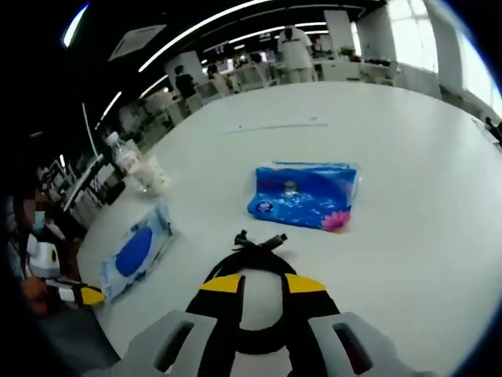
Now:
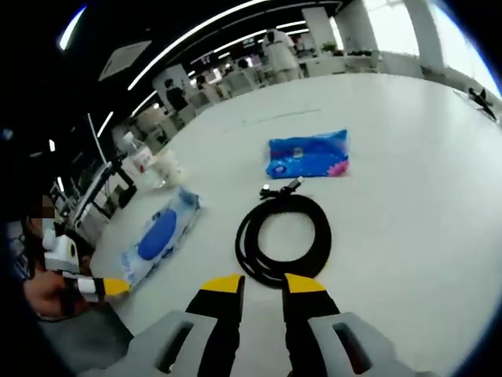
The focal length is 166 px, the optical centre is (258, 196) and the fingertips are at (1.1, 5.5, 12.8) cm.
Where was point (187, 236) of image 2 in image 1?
[160, 261]
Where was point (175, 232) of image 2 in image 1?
[149, 252]
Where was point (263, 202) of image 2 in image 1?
[237, 252]
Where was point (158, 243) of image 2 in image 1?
[134, 261]
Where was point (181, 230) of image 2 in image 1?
[154, 255]
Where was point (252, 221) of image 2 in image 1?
[222, 269]
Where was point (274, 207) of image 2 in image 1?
[249, 262]
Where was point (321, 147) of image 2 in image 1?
[320, 186]
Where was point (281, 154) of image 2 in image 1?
[269, 186]
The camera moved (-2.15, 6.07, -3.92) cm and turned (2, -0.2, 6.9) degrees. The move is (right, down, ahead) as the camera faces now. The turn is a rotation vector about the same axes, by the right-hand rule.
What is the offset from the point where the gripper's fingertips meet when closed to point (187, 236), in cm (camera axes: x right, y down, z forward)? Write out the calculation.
In image 1: (160, 261)
Lens distortion: too large to triangulate
Depth by eye ≈ 23.4 cm
Right of the camera ≈ -10.9 cm
Down from the camera ≈ 6.1 cm
From the fingertips = (right, down, depth) - fingertips = (-10.9, 6.1, 23.4) - (1.1, 5.5, 12.8) = (-12.0, 0.6, 10.6) cm
If I closed now, would that point be between the fingertips? no
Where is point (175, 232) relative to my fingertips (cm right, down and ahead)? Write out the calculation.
In image 1: (149, 252)
Lens distortion: too large to triangulate
Depth by eye ≈ 23.8 cm
Right of the camera ≈ -13.3 cm
Down from the camera ≈ 5.7 cm
From the fingertips = (right, down, depth) - fingertips = (-13.3, 5.7, 23.8) - (1.1, 5.5, 12.8) = (-14.4, 0.2, 11.0) cm
If I closed now, would that point be between the fingertips? no
